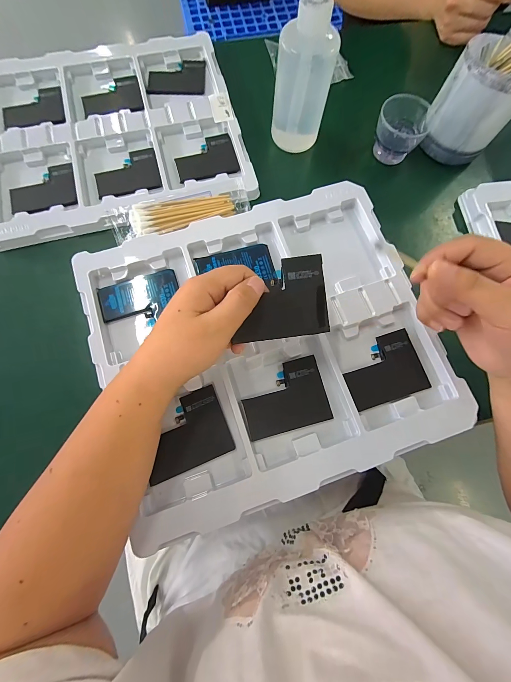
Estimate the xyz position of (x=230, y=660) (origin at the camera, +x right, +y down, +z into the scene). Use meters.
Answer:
(-0.015, 0.186, 0.165)

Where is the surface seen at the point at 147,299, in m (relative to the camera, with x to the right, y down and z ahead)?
(-0.108, -0.041, 0.282)

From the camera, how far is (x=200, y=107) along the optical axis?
0.373 m

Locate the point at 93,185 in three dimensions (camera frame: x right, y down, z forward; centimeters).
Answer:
(-19.7, -18.9, 34.5)

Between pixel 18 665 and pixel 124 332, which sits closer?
pixel 18 665

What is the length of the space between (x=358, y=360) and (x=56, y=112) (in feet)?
1.584

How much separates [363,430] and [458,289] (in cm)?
13.4

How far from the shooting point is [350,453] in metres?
0.245

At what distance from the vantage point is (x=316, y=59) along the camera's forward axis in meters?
0.294

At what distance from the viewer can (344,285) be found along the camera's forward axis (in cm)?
29.0

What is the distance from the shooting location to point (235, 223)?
0.298 meters

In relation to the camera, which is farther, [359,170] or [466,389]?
[359,170]

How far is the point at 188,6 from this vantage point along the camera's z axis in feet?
4.256

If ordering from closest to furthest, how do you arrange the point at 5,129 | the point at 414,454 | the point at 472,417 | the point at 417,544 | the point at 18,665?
the point at 18,665 → the point at 417,544 → the point at 472,417 → the point at 5,129 → the point at 414,454

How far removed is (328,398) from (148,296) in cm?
20.2

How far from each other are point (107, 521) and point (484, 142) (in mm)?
554

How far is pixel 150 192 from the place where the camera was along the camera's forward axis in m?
0.341

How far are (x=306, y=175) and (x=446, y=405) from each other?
1.144ft

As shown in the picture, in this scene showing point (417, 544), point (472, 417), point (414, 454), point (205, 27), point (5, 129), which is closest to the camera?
point (417, 544)

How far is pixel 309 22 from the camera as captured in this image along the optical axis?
0.266 metres

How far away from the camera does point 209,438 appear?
0.255m

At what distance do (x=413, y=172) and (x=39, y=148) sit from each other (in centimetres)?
48.8
